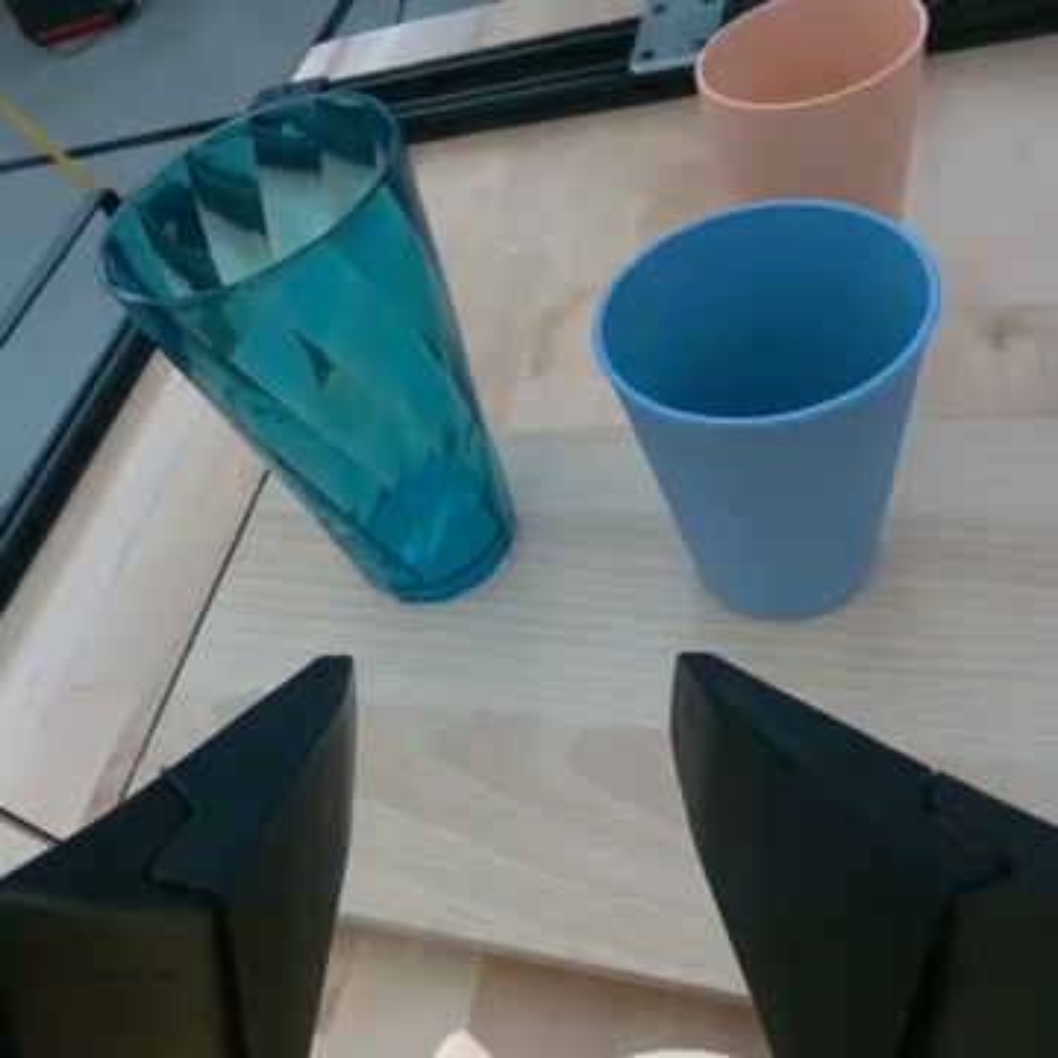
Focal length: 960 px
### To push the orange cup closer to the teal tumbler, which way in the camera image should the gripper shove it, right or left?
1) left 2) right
1)

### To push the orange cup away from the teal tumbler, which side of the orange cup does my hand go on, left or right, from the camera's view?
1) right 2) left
2)

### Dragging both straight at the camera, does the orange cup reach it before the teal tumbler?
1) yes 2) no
2)

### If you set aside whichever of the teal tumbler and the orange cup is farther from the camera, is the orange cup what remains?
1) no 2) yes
1)

